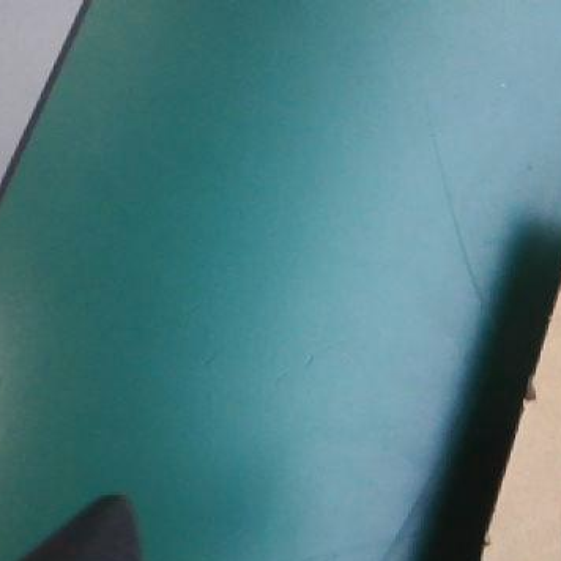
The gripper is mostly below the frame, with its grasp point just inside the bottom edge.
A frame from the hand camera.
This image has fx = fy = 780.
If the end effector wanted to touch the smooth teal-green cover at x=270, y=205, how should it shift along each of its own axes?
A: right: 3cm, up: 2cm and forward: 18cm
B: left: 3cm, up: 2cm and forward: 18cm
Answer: B: left: 3cm, up: 2cm and forward: 18cm
